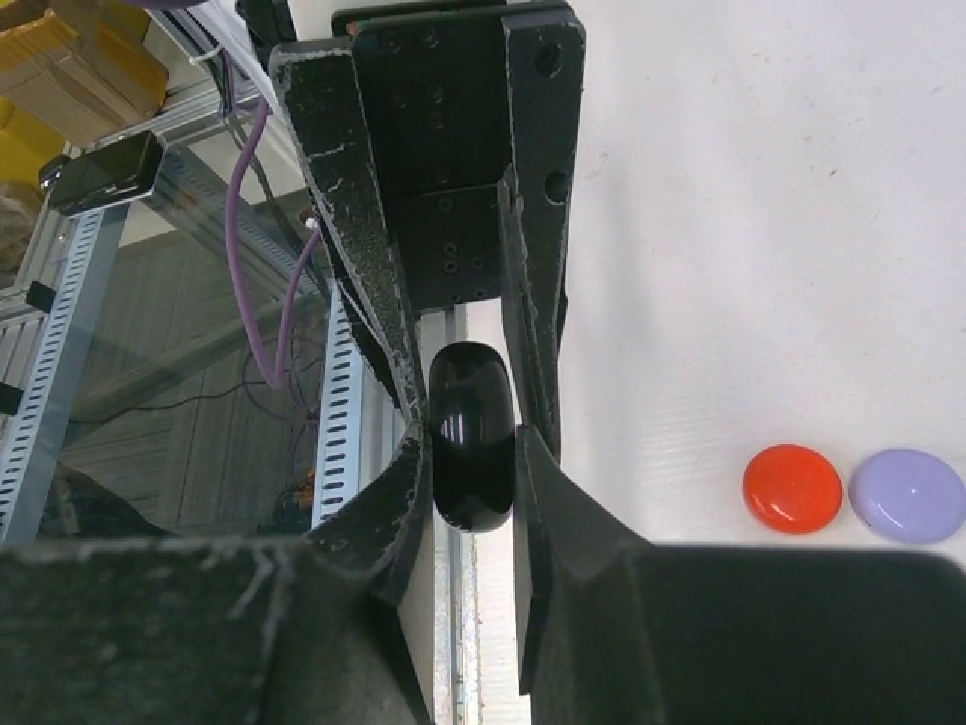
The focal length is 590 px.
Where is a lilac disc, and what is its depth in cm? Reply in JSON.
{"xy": [906, 496], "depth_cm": 29.5}
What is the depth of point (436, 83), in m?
0.159
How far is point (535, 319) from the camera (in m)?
0.168
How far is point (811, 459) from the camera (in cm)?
31.8
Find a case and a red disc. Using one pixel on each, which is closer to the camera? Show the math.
Case: at (471, 431), depth ≈ 13.3 cm
Red disc: at (793, 487), depth ≈ 31.4 cm
Comparison: 13.3 < 31.4
Closer: case
